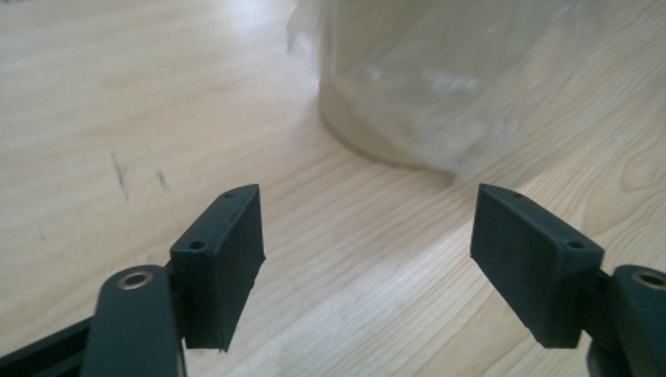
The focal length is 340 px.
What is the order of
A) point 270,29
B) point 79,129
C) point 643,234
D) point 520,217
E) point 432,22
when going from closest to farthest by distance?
1. point 520,217
2. point 432,22
3. point 643,234
4. point 79,129
5. point 270,29

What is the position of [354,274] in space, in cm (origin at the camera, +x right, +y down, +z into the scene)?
(1.1, 4.4, 17.5)

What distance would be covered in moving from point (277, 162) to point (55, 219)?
0.125 metres

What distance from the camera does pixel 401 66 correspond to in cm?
16.7

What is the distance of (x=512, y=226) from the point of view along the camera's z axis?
8.4 centimetres

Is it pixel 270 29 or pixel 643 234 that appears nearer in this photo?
pixel 643 234

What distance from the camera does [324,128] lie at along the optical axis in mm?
242

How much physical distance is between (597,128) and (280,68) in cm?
25.5

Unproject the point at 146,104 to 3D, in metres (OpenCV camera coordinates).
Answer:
(-0.136, -0.062, 0.248)

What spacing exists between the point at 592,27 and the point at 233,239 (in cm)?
45.4

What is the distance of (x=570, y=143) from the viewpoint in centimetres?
24.8

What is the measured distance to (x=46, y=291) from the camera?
16.1 centimetres

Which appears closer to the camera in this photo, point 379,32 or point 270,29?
point 379,32

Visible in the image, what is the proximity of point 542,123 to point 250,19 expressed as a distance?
28.0cm

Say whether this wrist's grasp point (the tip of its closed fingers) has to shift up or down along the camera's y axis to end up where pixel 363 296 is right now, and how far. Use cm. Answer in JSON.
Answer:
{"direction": "down", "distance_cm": 4.5}

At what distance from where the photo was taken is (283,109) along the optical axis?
25.3 centimetres

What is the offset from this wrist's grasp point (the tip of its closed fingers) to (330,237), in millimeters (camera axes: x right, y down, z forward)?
(-11, 19, 73)

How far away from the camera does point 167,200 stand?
0.196 m

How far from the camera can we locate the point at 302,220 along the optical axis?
7.60 inches

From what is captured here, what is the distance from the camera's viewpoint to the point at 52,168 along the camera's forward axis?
0.205 metres

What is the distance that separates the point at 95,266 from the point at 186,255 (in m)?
0.138

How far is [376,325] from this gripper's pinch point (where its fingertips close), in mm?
74

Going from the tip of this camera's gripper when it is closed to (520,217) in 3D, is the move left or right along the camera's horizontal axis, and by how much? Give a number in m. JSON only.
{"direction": "right", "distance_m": 0.035}

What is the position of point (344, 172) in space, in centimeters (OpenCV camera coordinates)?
(0.7, -1.1, 21.8)

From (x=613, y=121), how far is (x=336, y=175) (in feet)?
0.748

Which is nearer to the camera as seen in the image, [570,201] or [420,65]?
[420,65]

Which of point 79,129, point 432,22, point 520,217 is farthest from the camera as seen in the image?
point 79,129
